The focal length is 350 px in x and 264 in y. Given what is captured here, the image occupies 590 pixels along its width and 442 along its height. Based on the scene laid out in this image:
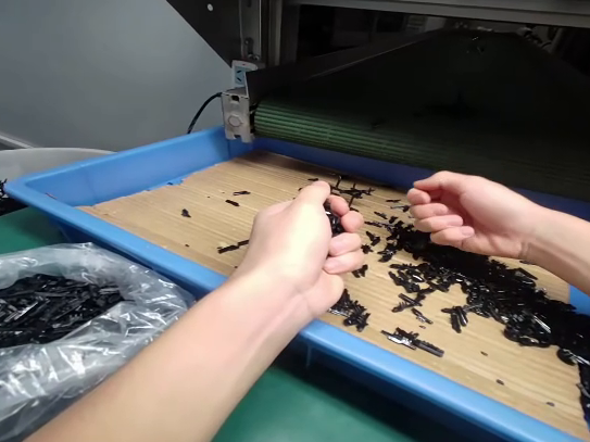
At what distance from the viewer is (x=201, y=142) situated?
0.516m

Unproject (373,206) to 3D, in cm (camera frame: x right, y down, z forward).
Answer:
(10.5, -2.6, 45.6)

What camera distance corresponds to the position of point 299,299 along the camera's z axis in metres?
0.193

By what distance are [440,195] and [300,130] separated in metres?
0.205

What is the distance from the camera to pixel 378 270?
1.130ft

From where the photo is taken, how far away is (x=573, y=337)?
0.284m

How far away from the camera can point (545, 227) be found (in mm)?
253

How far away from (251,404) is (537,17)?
2.118 ft

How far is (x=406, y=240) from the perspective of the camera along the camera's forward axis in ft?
1.288

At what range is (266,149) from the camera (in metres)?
0.599

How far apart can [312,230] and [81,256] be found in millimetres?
195

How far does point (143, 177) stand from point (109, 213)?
0.092m

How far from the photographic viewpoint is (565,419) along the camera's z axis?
22.4 centimetres

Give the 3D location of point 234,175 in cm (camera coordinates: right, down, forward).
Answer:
(-8.8, -9.0, 51.5)

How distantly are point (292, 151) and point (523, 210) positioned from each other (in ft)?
1.339

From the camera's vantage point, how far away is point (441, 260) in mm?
361

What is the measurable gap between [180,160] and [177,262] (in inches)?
11.55

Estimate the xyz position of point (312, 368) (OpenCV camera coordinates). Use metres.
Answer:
(0.013, 0.135, 0.257)
